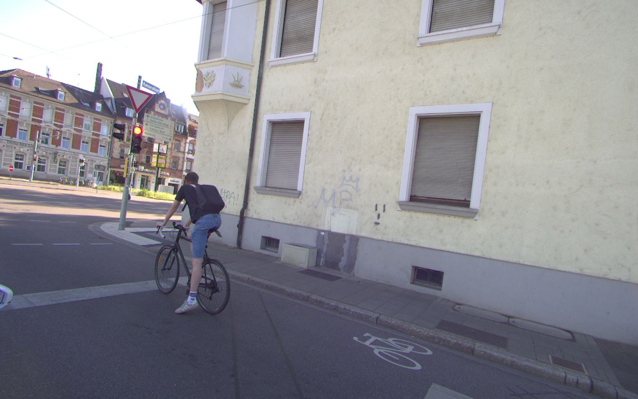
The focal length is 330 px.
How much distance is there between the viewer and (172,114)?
65868 mm

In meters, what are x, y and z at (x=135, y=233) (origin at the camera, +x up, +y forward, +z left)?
(-0.72, 9.85, 5.56)

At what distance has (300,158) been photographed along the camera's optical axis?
325 inches

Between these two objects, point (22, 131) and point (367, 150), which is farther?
point (22, 131)

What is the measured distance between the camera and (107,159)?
2130 inches

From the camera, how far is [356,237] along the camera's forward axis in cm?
727

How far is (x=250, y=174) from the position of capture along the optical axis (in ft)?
29.6

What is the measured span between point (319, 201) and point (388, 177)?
5.81 ft

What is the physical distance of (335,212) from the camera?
764 cm

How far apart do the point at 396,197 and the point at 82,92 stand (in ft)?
212

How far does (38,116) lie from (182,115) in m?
25.4

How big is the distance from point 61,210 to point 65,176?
46.2 metres

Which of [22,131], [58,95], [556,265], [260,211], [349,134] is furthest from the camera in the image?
[58,95]

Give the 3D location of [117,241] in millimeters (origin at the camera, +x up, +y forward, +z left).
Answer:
(-836, 8588, 5328)

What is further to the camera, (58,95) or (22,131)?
(58,95)

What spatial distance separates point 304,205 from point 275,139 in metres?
2.08

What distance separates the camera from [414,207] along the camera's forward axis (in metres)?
6.58

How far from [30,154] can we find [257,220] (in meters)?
54.1

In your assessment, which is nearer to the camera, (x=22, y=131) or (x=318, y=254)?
(x=318, y=254)

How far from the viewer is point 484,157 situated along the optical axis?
6.06m

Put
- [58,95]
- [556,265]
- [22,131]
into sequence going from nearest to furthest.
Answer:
1. [556,265]
2. [22,131]
3. [58,95]

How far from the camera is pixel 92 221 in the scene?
11595 mm

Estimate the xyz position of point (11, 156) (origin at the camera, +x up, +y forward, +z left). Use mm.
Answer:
(6763, 44103, 41593)
